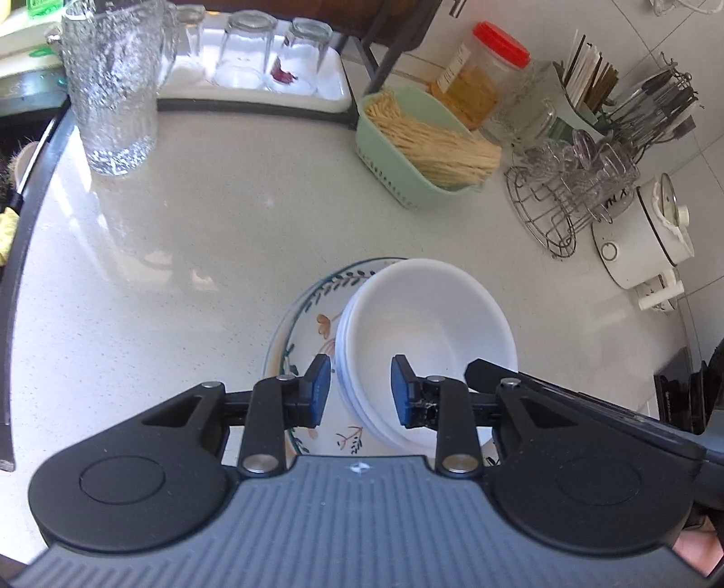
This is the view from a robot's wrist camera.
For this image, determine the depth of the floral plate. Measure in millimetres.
about 213 millimetres

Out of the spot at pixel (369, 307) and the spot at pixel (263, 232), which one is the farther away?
the spot at pixel (263, 232)

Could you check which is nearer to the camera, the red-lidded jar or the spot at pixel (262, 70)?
the spot at pixel (262, 70)

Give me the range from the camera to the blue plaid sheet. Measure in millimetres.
I can't tell, because I don't see any blue plaid sheet.

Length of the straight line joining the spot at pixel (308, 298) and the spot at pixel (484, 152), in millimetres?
about 224 millimetres

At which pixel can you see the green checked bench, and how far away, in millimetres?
I don't see the green checked bench anywhere in the frame.

